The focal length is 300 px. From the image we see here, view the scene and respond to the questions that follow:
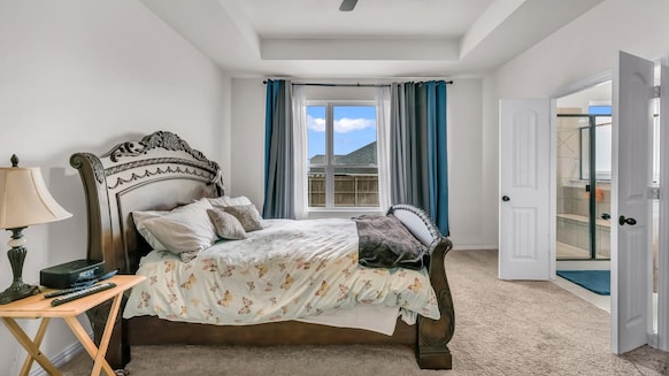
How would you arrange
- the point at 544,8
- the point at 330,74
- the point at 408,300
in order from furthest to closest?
the point at 330,74 > the point at 544,8 > the point at 408,300

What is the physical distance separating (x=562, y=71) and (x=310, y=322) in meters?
3.34

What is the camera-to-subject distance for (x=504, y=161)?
3.36 meters

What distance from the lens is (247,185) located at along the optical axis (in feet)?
14.7

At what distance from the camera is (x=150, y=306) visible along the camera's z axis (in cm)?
189

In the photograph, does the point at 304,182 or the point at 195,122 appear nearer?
the point at 195,122

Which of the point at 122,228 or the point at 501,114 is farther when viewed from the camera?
the point at 501,114

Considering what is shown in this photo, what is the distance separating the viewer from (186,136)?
132 inches

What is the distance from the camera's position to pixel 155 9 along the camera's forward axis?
8.68ft

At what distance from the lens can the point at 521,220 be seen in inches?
132

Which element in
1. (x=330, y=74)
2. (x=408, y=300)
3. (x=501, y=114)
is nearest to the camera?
(x=408, y=300)

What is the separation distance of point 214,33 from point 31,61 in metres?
1.72

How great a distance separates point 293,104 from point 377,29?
5.01 ft

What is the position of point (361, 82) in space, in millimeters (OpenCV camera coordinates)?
(398, -1560, 4437)

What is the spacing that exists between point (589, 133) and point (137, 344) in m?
5.37

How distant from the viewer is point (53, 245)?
1.87 meters

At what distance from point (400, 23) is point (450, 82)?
1409mm

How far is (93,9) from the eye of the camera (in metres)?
2.08

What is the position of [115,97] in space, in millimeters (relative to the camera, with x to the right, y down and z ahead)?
(-1654, -689, 2304)

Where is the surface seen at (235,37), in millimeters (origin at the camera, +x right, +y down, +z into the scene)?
(-1041, -1582, 3170)

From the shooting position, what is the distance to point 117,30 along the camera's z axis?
230 centimetres

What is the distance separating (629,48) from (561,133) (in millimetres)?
2057

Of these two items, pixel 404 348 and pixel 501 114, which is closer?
pixel 404 348
